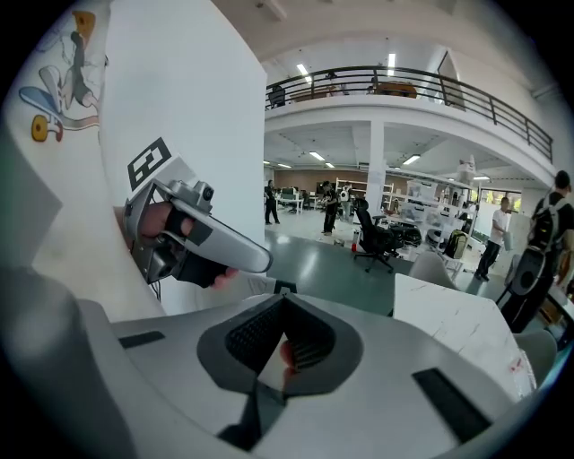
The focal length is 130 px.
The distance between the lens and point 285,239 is 3.09 m.
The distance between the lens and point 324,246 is 2.78 m.
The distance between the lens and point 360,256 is 2.29 m.
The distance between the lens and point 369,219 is 1.59 m.
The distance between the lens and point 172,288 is 0.51 m.
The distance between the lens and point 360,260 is 2.17 m.
